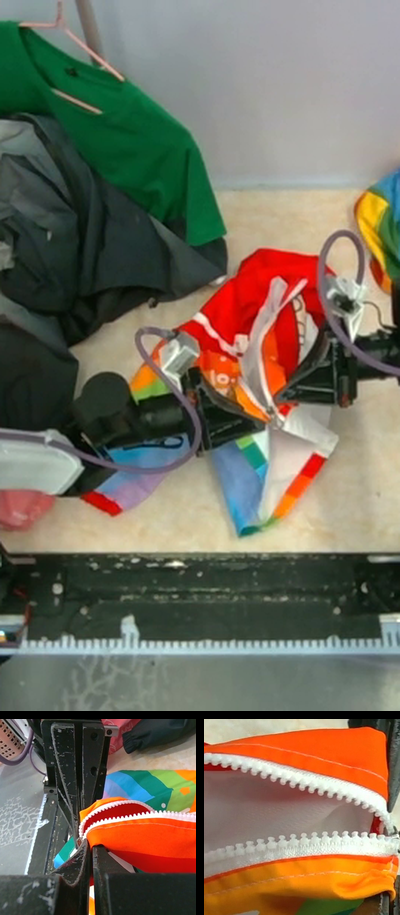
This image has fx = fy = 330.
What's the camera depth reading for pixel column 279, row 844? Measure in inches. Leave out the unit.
4
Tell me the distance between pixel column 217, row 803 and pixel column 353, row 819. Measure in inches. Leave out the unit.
2
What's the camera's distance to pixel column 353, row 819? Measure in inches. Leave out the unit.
4
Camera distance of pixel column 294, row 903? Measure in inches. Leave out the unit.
4
